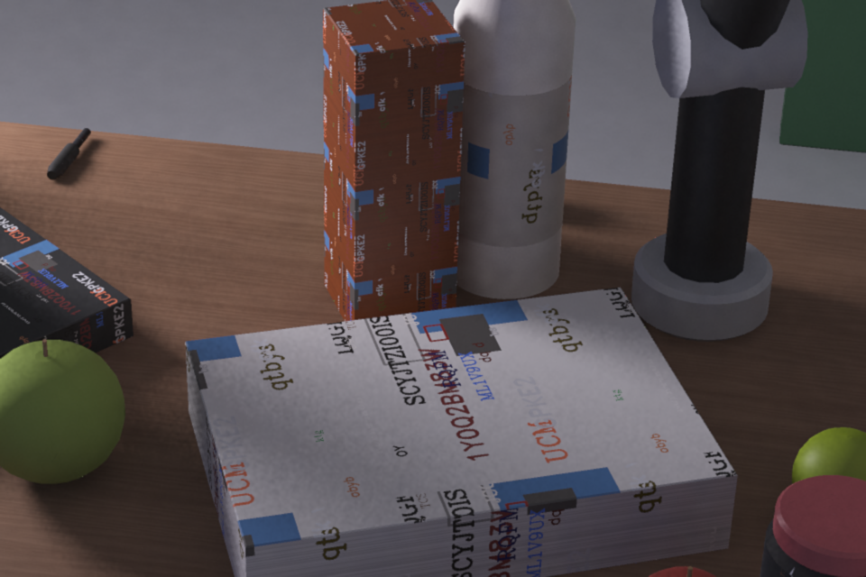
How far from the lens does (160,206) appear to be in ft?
4.824

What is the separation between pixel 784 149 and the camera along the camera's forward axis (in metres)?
3.152

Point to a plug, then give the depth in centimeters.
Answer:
(67, 156), 150.6 centimeters

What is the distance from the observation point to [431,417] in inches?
46.33

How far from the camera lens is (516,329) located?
125.4cm

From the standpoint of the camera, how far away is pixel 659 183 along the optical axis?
3.055 metres

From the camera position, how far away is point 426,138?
4.173 ft

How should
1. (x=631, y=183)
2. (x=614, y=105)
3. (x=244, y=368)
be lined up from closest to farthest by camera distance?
(x=244, y=368) → (x=631, y=183) → (x=614, y=105)

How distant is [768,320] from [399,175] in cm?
26.9

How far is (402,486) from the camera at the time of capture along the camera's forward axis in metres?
1.124

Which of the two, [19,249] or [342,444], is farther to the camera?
[19,249]

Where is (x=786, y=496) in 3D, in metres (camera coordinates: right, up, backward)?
(0.172, -0.101, -1.021)

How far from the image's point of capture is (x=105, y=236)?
1434 mm

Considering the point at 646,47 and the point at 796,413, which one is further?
the point at 646,47

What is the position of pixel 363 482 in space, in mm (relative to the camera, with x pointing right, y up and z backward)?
(-37, -104, -1126)

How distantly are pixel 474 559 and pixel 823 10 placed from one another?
81.10 inches

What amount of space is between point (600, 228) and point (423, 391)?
0.305m

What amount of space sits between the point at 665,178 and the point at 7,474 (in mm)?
1965
